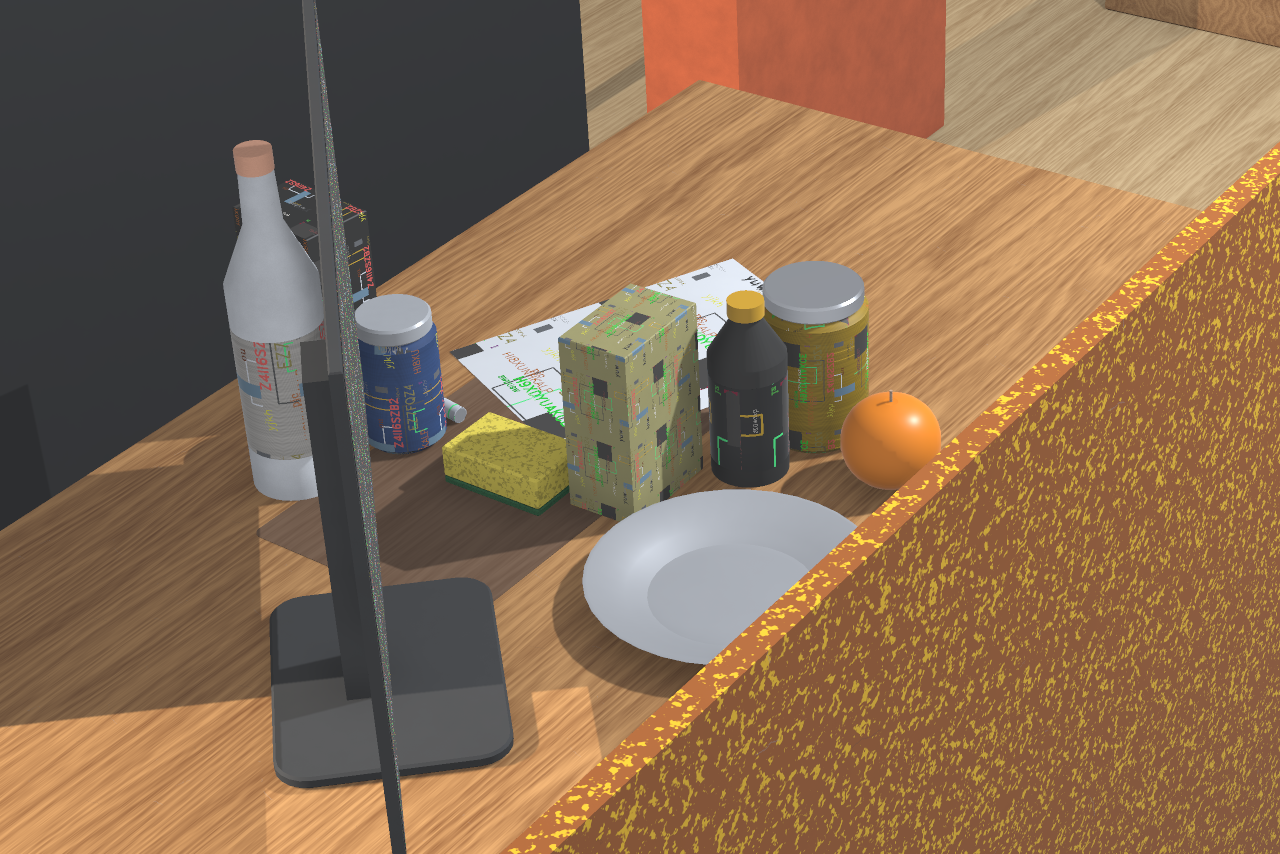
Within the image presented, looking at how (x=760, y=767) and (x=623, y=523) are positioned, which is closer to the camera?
(x=760, y=767)

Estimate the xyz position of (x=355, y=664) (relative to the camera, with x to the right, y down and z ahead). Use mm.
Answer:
(-204, 171, 1845)

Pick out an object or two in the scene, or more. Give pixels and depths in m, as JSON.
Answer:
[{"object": "box", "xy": [631, 402], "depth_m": 1.987}]

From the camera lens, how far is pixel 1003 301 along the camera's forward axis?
91.27 inches

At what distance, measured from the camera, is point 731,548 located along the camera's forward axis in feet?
6.590

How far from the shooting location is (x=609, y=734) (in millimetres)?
1831

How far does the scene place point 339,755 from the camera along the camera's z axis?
1.809m

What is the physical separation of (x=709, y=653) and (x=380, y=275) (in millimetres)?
903

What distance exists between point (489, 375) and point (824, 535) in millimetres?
396

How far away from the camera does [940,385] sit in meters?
2.203

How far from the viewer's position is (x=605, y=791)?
1.241 meters

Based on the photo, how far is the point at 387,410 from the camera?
2123 mm

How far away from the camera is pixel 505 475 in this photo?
206.4 cm

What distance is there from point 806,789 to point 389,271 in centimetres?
135.9

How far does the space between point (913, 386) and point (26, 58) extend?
80.6cm

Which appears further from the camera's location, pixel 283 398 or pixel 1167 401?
pixel 283 398

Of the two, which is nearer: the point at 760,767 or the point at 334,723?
the point at 760,767

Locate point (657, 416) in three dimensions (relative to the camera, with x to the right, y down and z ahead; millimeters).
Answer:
(14, -8, 2026)
